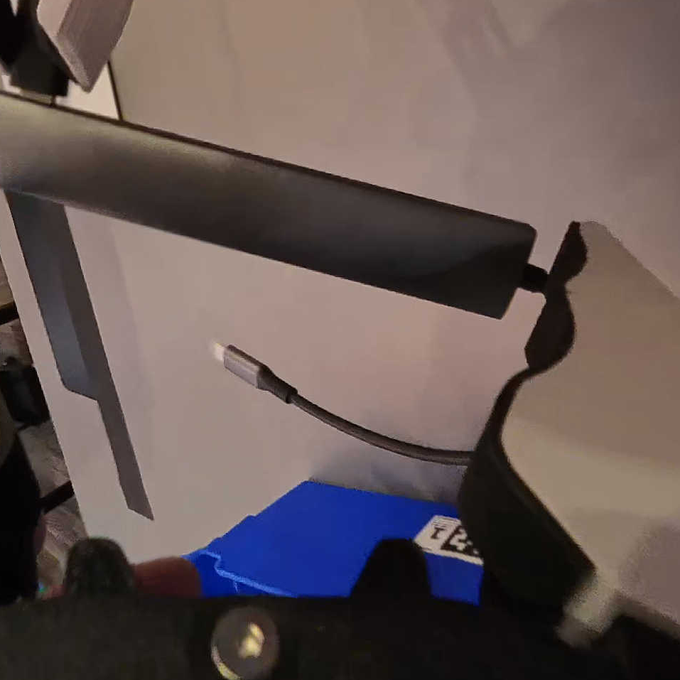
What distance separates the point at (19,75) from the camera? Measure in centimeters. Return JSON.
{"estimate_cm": 10.4}

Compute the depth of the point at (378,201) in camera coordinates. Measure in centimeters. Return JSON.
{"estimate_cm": 11.7}

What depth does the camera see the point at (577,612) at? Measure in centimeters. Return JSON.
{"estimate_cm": 6.9}

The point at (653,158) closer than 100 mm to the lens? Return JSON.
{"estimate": false}

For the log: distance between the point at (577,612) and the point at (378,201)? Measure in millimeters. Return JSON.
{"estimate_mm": 75}

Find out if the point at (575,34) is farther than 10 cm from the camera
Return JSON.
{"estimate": true}

